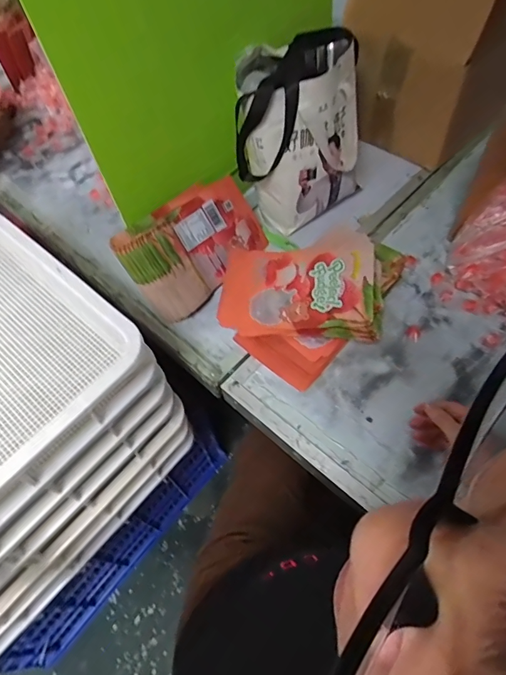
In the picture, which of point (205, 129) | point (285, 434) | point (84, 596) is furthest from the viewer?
point (84, 596)

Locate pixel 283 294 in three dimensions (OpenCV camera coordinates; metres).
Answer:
(0.054, -0.074, 0.733)

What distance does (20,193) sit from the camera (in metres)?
1.010

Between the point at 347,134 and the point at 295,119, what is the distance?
0.377 feet

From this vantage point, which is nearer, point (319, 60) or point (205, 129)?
point (319, 60)

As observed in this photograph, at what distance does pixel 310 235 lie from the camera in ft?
4.900

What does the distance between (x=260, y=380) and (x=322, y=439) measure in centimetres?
13.9

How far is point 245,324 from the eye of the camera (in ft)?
2.369

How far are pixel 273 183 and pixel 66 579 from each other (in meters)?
0.781

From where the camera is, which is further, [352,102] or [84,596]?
[84,596]

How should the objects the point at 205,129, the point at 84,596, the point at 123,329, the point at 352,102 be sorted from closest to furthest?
1. the point at 123,329
2. the point at 352,102
3. the point at 205,129
4. the point at 84,596

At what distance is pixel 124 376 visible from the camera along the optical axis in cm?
53.4

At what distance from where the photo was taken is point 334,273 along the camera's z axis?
2.306ft

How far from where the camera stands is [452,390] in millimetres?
664

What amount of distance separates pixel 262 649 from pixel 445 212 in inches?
32.82

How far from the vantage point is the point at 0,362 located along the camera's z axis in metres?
0.600

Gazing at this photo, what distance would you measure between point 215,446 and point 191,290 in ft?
1.881

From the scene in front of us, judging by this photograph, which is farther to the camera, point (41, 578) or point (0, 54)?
point (0, 54)

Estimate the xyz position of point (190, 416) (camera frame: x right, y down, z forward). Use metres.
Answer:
(-0.163, 0.207, 1.106)

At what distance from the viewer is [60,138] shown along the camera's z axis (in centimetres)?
112.3

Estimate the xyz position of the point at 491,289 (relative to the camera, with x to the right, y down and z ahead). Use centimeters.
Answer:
(41.6, -8.4, 73.9)

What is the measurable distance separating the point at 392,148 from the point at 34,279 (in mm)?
891

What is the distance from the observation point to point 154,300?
74.6 cm
